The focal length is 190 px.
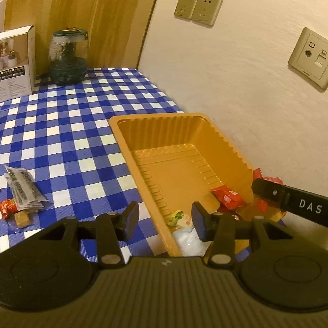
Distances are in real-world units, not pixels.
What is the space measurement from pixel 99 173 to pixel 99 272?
0.268 meters

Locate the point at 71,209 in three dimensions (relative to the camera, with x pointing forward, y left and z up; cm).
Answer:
(24.6, 13.5, -6.7)

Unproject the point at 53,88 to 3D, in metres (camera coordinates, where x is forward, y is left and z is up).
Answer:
(0.445, 0.319, 0.213)

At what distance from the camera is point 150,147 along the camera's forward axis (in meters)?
0.374

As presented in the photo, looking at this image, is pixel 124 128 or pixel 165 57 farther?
pixel 165 57

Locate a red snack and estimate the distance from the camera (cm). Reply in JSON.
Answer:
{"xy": [226, 198], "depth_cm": 30.1}

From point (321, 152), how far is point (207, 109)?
28.9 centimetres

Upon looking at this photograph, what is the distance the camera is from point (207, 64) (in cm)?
40.8

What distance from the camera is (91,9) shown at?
0.413 metres

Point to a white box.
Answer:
[9,63]

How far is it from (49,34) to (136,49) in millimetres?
333

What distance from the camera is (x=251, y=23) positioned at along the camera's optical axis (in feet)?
0.905

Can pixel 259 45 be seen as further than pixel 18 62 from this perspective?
No

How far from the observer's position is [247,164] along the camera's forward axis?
0.319m

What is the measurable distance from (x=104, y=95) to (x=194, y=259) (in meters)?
0.509

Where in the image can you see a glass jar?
(69, 60)

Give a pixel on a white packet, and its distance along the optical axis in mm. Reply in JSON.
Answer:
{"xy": [186, 239], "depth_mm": 219}

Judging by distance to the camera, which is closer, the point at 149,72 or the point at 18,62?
the point at 18,62

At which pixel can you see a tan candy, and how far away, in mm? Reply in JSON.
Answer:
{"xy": [20, 218], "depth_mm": 197}

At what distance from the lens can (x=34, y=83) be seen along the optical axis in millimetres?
430

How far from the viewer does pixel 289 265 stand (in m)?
0.048

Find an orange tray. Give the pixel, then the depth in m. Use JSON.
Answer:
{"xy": [160, 117], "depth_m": 0.349}

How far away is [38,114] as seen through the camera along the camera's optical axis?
14.27 inches
